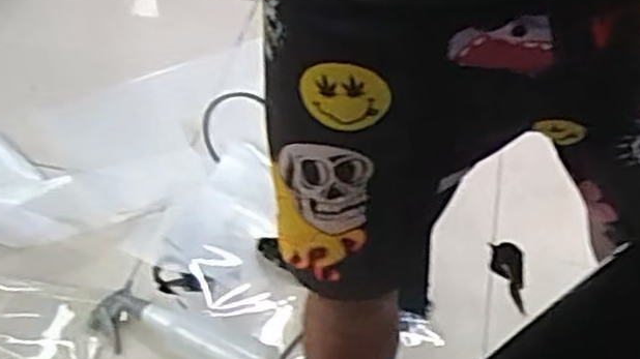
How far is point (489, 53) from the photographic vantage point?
508 mm

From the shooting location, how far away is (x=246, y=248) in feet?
4.552

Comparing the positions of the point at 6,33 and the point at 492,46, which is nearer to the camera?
the point at 492,46

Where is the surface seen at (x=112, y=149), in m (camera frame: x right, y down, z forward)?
(-0.405, -0.059, 1.567)

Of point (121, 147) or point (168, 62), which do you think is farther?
point (168, 62)

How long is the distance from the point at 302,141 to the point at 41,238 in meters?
0.943

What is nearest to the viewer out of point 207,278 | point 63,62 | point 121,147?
point 207,278

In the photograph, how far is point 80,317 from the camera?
1.281 metres

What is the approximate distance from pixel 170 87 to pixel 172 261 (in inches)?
18.92

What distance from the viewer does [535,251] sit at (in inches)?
54.92

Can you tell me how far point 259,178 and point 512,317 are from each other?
512 mm

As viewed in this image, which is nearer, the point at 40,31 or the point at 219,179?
the point at 219,179

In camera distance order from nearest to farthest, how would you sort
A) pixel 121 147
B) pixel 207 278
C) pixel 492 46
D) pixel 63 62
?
pixel 492 46 → pixel 207 278 → pixel 121 147 → pixel 63 62

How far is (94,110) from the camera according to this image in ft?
5.429

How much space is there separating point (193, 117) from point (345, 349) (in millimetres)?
877

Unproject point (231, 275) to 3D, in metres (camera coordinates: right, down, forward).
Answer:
(-0.150, 0.164, 1.366)

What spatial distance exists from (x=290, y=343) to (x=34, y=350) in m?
0.399

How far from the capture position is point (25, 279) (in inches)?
52.18

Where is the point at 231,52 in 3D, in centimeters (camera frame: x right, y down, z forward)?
(-19.6, -28.2, 176.8)

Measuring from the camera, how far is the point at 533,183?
57.01 inches

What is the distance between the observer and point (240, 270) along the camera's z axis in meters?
1.368

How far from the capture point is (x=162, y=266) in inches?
53.71

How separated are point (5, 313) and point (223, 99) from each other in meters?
0.598
